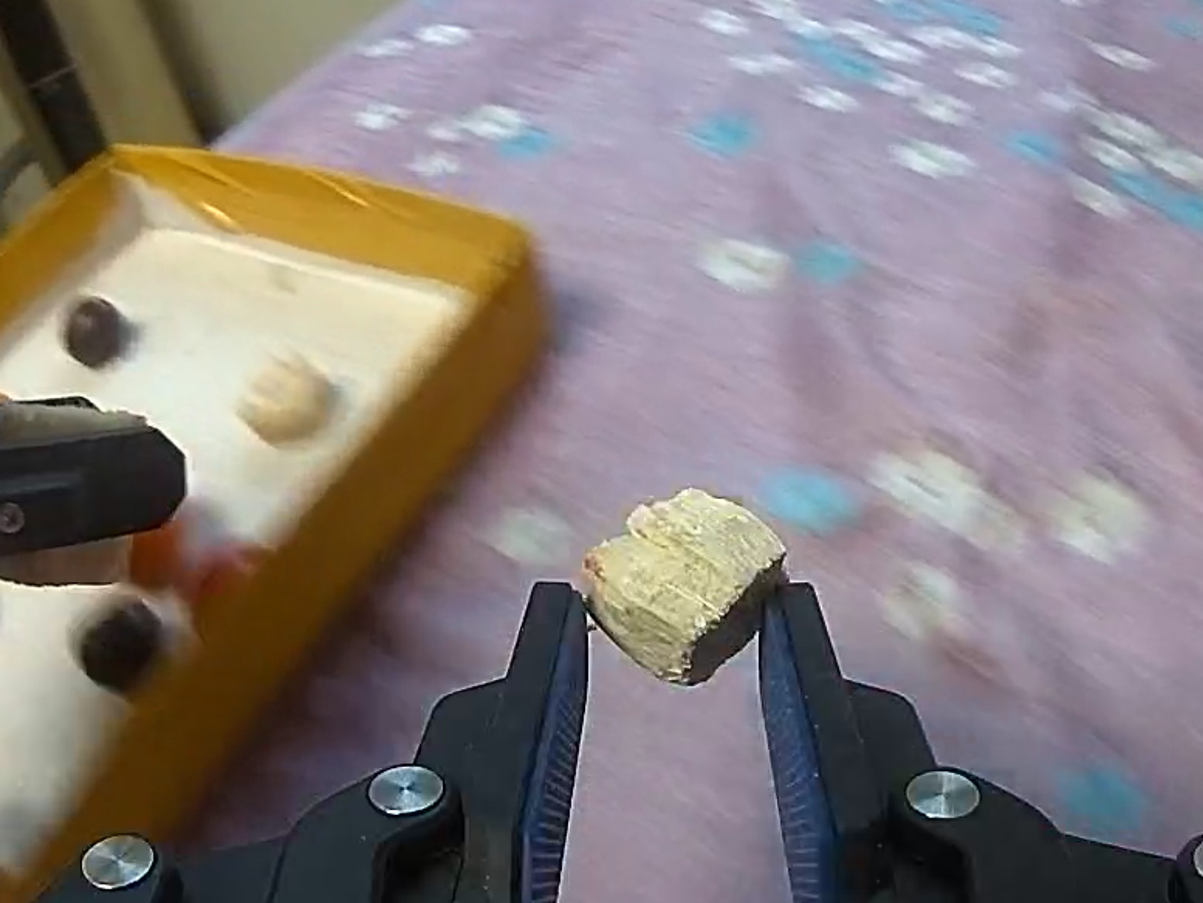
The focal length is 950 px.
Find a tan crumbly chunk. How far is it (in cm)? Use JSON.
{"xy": [682, 586], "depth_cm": 11.3}
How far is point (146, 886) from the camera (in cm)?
5.8
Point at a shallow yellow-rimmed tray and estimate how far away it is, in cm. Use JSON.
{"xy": [234, 264], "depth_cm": 35.2}
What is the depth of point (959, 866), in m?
0.067
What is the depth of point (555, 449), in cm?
26.5
